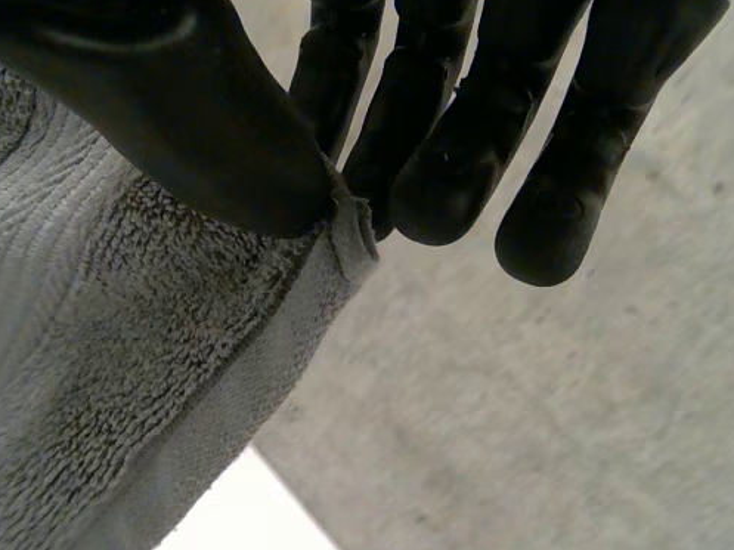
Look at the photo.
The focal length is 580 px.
**Determine the distance from the surface at <535, 510> to the surface at <572, 297>.
(A) 115 mm
(B) 241 mm
(C) 506 mm**
B

**The surface at <384, 444> and the surface at <418, 527>: distance?
(A) 28 mm
(B) 15 mm
(C) 104 mm
(D) 54 mm**
C

**The surface at <705, 195>: less than 780 mm from camera?
(A) No
(B) Yes**
B

**Estimate the distance between the camera and the surface at <448, 399>.
(A) 678 mm
(B) 1113 mm
(C) 1828 mm**
A

**is the camera less than 1000 mm away from the surface at <418, 527>
(A) Yes
(B) No**
A

**From where this photo was taken, how far away is the surface at <535, 510>?
(A) 1023 mm
(B) 646 mm**
B

**what is distance of the surface at <572, 297> to the camera
(A) 644 mm
(B) 413 mm
(C) 264 mm**
A

**So how far away from us is the surface at <460, 286> in this picture?
(A) 679 mm
(B) 1457 mm**
A

